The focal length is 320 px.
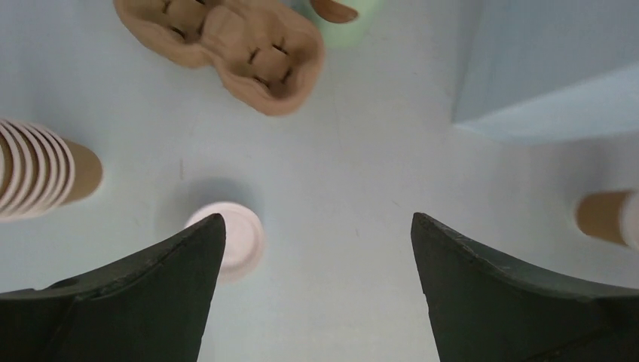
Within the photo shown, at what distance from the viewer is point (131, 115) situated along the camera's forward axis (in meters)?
0.395

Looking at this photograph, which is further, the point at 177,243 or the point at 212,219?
the point at 212,219

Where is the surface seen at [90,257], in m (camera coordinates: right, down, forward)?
(-0.280, 0.091, 0.388)

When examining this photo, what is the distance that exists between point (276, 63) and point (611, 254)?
0.576 m

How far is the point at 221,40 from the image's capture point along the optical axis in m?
0.333

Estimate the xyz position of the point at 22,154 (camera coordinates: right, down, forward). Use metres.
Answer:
(-0.241, -0.023, 0.259)

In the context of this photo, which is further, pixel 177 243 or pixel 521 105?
pixel 521 105

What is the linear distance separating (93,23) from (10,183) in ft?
0.799

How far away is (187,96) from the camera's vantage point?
1.330 ft

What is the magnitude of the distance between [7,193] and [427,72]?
47.1 centimetres

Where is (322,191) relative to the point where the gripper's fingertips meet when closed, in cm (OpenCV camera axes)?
(0.3, -0.5, 28.1)

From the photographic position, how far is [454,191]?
459 mm

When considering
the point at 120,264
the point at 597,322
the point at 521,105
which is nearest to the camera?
the point at 597,322

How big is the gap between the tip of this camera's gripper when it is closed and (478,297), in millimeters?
77

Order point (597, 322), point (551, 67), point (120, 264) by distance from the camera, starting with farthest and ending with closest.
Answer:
point (551, 67), point (120, 264), point (597, 322)

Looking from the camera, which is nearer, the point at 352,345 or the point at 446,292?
the point at 446,292

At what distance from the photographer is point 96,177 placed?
0.371m

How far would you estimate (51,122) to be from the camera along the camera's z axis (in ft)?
1.253

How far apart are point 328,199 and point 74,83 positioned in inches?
13.43

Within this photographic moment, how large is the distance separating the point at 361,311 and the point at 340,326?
0.034 meters

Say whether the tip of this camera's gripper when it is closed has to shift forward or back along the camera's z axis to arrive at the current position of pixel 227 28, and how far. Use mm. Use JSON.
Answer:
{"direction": "forward", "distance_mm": 184}

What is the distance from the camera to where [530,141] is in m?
0.437

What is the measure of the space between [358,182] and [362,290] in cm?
14.8

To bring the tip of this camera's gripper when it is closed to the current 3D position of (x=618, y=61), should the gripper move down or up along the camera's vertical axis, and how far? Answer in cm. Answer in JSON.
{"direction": "up", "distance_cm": 10.8}

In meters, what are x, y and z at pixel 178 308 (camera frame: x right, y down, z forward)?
(-0.044, 0.039, 0.100)

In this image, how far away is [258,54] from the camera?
1.240ft

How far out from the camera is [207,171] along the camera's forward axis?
40.9 centimetres
